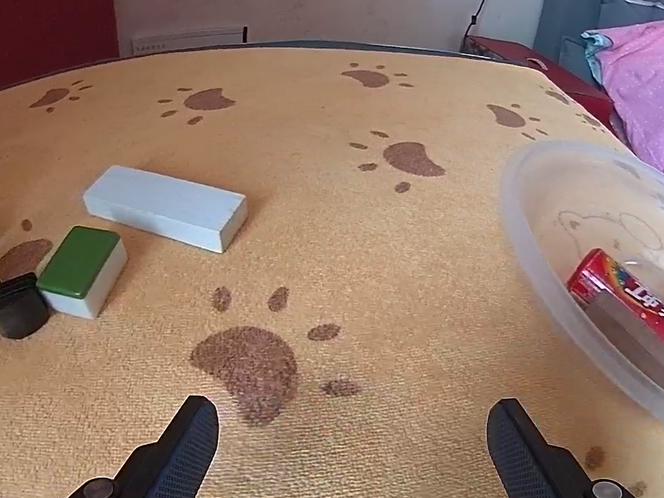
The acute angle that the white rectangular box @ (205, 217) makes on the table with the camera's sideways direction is 17 degrees.
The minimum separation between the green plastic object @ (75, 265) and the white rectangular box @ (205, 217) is 21 millimeters.
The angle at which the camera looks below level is 45 degrees.
